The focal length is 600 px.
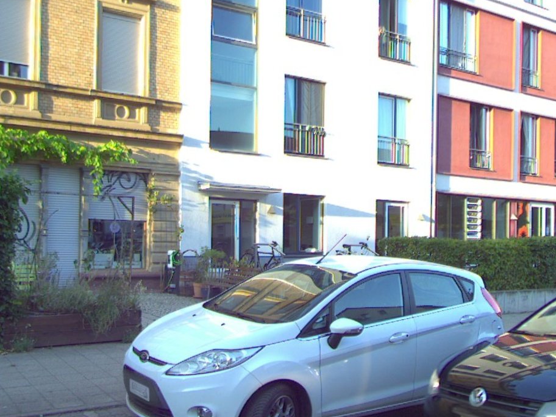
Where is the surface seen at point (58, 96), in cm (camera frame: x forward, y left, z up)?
(1484, 553, 271)

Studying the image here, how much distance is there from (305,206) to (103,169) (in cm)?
885

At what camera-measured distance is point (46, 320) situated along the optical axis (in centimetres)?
782

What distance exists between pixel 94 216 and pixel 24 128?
2.81 m

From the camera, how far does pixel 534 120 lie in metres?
26.5

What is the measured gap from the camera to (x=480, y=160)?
24.5 meters

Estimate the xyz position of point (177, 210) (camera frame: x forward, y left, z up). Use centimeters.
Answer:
(1657, 282, -4)

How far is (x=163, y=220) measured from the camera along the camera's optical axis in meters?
16.4

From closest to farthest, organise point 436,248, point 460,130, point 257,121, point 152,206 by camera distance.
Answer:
point 436,248 < point 152,206 < point 257,121 < point 460,130

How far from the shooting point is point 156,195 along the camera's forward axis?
16.2 m

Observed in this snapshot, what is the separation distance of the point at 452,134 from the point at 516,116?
13.6ft

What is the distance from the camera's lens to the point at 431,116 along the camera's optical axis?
22.8m

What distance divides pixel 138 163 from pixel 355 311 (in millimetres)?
11888

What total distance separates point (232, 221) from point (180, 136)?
2853mm

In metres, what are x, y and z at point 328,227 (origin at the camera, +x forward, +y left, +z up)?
(19.66, -1.59, -0.62)

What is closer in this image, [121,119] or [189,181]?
[121,119]

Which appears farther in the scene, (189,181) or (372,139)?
(372,139)

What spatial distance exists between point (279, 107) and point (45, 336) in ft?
39.9

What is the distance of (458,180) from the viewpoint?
926 inches

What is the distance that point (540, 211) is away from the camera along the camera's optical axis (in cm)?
2670

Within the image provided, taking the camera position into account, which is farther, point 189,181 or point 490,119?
point 490,119

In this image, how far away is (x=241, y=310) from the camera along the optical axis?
4.86 metres

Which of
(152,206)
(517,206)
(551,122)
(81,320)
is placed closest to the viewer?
(81,320)
